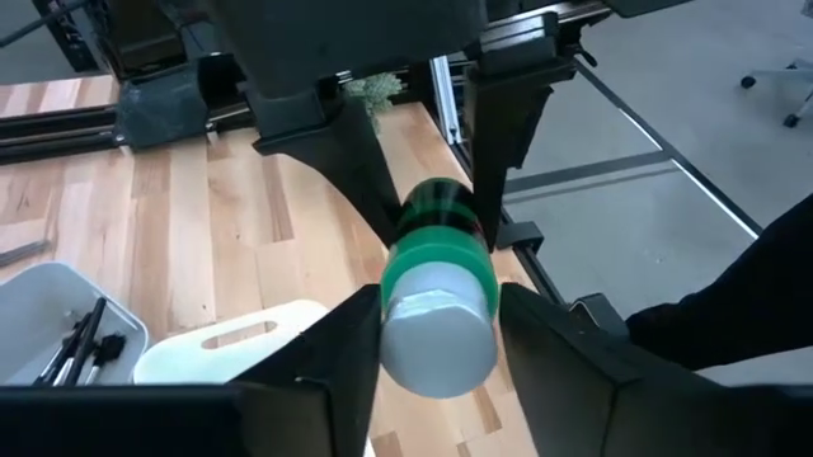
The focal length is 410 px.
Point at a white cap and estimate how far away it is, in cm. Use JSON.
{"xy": [438, 344], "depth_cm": 9.3}
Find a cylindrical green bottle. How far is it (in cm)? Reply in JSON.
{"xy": [438, 279], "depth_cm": 10.1}
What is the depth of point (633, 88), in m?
2.28
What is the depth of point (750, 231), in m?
1.64
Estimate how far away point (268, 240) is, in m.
0.46
